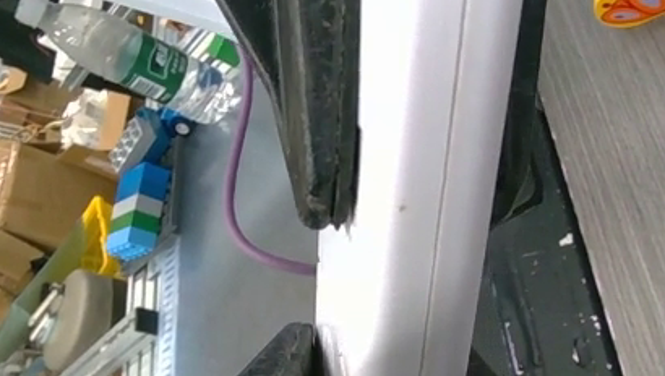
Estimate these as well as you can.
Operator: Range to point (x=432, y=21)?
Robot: It's about 0.077 m away.
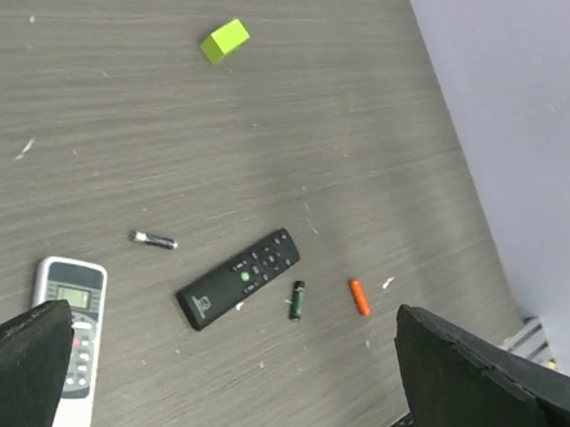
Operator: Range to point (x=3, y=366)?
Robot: It's about 0.098 m away.
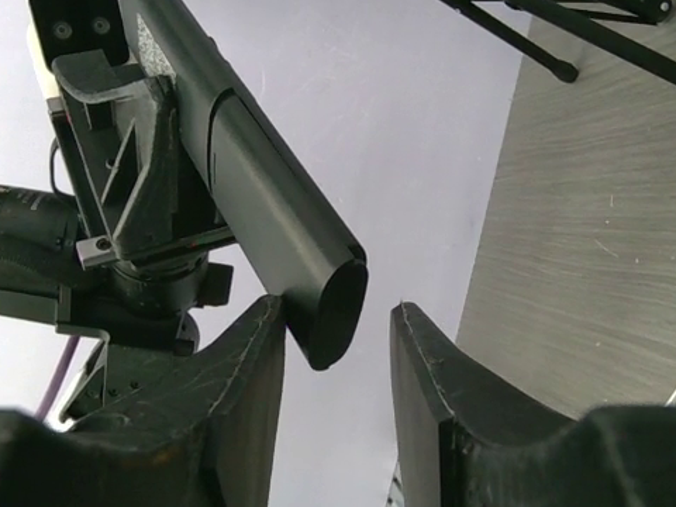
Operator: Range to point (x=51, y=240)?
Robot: It's about 0.319 m away.
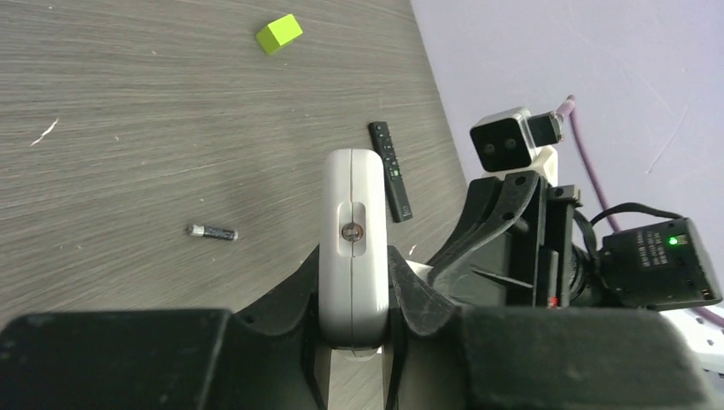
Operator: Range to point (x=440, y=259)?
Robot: It's about 0.207 m away.
